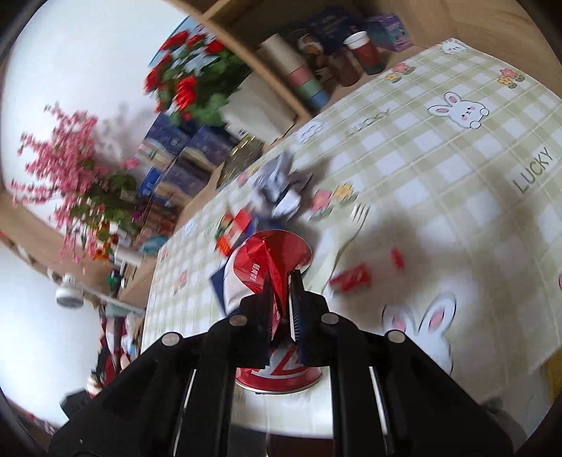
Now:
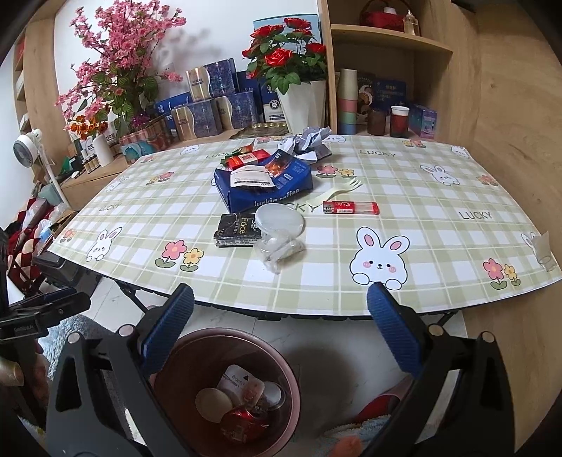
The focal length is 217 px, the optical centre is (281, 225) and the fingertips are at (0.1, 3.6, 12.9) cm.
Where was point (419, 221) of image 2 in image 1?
[466, 247]
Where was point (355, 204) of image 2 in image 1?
[367, 272]
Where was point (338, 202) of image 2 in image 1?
[345, 274]
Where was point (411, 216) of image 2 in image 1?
[451, 241]
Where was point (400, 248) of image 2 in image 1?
[444, 321]
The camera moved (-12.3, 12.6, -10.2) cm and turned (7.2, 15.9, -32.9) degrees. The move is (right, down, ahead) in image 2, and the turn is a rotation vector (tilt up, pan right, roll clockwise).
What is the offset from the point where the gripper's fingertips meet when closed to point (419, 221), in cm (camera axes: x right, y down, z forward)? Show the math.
In image 1: (466, 247)
Lens distortion: too large to triangulate
Depth ≈ 27.9 cm
Right of the camera ≈ 20.9 cm
Down from the camera ≈ -0.5 cm
Offset = (right, down, depth) − fingertips = (20.9, -0.5, 27.9) − (0.1, 3.6, 12.9) = (20.8, -4.1, 15.0) cm
Between the fingers? no
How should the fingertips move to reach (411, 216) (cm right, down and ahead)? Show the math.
In image 1: (451, 241)
Lens distortion: too large to triangulate
Depth ≈ 29.1 cm
Right of the camera ≈ 20.1 cm
Down from the camera ≈ -1.4 cm
Offset = (right, down, depth) − fingertips = (20.1, -1.4, 29.1) − (0.1, 3.6, 12.9) = (20.0, -5.0, 16.2) cm
Between the fingers? no
